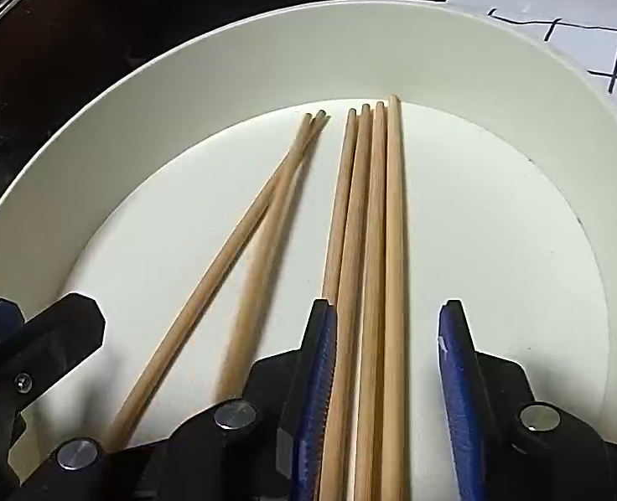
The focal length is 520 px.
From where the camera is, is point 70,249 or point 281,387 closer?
point 281,387

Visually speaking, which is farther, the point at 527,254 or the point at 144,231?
the point at 144,231

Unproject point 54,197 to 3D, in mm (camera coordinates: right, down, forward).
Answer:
(-140, -26, 258)

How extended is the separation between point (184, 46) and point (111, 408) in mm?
186

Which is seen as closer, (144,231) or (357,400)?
(357,400)

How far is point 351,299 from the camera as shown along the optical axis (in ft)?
0.642

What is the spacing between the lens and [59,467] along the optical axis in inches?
2.71

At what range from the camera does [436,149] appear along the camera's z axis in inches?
9.14

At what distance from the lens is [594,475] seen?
0.061 metres

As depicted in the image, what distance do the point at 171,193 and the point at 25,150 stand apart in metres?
0.128

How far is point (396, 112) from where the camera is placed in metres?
0.249

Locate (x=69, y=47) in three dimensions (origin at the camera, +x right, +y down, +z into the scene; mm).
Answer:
(-156, -123, 285)

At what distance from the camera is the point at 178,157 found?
0.294 meters

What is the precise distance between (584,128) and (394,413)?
0.119 metres

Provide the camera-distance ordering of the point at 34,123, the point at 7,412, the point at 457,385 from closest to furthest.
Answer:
the point at 457,385, the point at 7,412, the point at 34,123

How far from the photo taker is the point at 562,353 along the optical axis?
16.1 cm

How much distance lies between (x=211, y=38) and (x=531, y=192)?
0.180 meters

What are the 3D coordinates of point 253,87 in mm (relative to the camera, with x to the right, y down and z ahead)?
(-32, -90, 277)

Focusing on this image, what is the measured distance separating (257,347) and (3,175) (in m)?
0.255

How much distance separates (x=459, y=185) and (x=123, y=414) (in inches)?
6.91

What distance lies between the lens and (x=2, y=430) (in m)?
0.107

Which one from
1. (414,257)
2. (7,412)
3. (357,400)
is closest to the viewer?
(7,412)

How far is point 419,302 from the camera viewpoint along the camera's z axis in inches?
7.57
